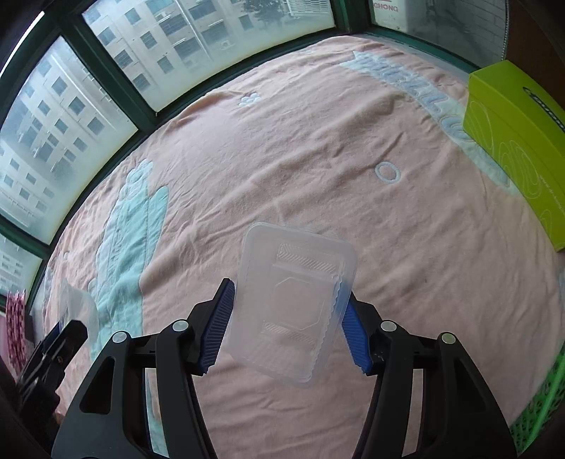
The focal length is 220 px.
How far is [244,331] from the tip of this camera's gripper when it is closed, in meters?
0.045

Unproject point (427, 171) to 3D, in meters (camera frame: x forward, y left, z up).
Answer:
(0.181, -0.145, 0.057)

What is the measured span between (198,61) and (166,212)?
386 mm

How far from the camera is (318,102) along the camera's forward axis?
0.270m

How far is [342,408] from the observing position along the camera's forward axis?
0.391ft

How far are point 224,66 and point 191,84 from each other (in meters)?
0.090

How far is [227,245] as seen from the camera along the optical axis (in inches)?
8.29

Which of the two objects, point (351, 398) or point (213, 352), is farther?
point (351, 398)

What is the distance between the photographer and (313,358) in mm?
114

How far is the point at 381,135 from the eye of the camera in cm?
21.5

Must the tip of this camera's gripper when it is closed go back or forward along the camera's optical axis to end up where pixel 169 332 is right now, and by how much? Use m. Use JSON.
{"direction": "back", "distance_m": 0.064}

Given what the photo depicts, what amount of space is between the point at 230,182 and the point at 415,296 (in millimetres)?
223

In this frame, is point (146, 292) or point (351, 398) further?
point (146, 292)

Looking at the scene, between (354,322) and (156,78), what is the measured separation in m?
0.565

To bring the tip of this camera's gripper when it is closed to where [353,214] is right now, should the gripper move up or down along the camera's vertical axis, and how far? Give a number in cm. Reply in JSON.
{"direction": "up", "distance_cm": 4.9}

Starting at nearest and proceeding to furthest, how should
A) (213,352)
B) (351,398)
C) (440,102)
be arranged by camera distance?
(213,352) → (351,398) → (440,102)

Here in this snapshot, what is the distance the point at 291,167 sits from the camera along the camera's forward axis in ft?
0.749

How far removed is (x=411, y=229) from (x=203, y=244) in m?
0.202

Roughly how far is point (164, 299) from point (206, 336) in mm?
174

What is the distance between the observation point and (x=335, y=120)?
9.57 inches

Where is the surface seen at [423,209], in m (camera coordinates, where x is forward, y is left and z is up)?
(0.167, -0.126, 0.017)

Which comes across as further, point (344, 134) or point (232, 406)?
point (344, 134)

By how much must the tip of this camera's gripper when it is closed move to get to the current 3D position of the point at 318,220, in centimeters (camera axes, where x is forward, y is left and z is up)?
(6.5, -2.9, 4.4)

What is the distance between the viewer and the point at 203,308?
0.284 ft

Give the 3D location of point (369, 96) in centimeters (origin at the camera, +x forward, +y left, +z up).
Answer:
(25.0, -12.1, 18.7)

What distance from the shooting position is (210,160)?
0.918 ft

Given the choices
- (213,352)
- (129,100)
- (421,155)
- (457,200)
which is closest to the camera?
(213,352)
